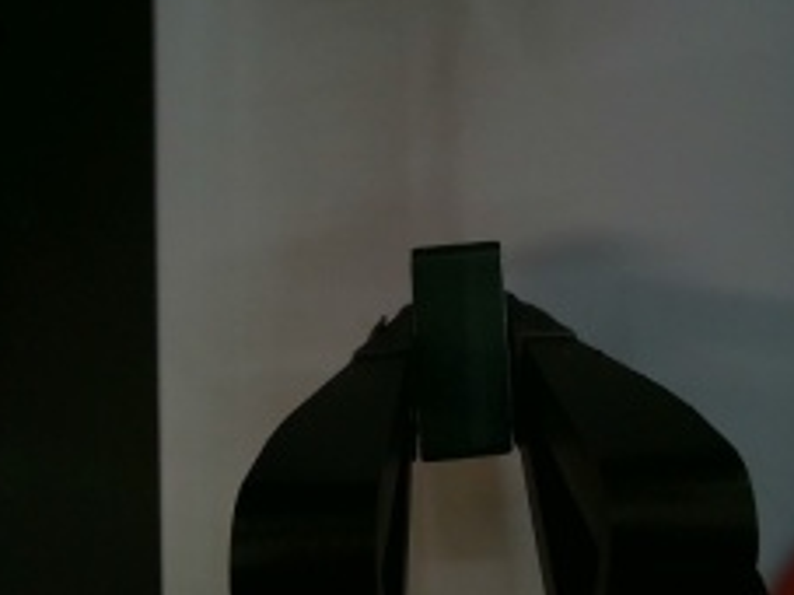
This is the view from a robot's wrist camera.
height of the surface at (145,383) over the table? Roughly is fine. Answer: 0 millimeters
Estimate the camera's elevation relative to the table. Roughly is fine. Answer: 182 millimeters
